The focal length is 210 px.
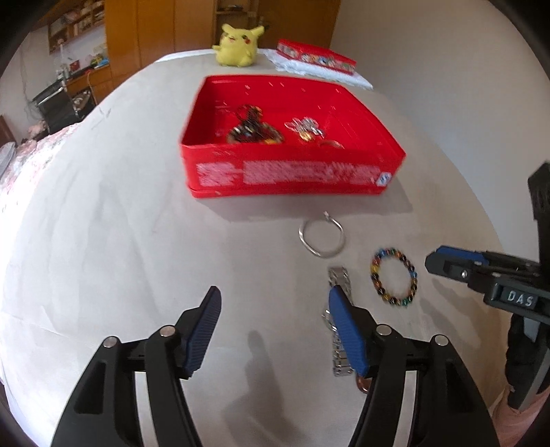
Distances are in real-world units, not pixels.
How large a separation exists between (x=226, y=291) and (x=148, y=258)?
0.083 m

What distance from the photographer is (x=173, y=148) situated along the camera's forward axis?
10.02 inches

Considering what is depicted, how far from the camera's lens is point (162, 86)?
389 millimetres

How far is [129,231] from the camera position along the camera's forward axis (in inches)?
7.20

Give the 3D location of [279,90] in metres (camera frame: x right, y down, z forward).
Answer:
(0.008, -0.259, 0.316)

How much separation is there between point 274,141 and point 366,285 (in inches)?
8.45

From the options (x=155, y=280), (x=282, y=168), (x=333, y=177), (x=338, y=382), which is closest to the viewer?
(x=338, y=382)

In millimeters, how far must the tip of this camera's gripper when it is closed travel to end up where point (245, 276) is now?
53

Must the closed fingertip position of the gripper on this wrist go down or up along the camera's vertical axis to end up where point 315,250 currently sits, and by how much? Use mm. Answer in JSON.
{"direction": "up", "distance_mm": 20}

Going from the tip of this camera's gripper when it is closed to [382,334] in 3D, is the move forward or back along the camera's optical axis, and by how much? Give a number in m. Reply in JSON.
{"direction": "back", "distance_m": 0.063}

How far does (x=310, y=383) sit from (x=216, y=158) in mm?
205

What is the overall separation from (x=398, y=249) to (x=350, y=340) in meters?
0.175

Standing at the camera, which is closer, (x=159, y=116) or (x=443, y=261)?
(x=443, y=261)

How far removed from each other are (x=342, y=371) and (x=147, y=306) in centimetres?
17.3

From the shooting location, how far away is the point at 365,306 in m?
0.174

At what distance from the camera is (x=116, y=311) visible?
0.140 m

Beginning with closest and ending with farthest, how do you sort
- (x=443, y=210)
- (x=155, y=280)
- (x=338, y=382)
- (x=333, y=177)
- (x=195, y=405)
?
(x=195, y=405), (x=338, y=382), (x=155, y=280), (x=333, y=177), (x=443, y=210)

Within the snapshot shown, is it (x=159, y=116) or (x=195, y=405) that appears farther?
(x=159, y=116)

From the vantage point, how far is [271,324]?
0.519 feet

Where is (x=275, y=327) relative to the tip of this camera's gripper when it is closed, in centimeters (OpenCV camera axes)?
(0.0, 3.9, 2.7)

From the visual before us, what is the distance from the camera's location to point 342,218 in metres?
0.225

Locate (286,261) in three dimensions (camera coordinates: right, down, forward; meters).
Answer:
(0.010, 0.024, 0.190)

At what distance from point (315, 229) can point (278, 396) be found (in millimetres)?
159

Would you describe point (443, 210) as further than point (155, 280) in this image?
Yes

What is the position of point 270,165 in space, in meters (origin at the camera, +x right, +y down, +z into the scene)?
(-0.005, -0.065, 0.191)

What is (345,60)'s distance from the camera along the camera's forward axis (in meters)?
0.541

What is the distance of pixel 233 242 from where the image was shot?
19.3cm
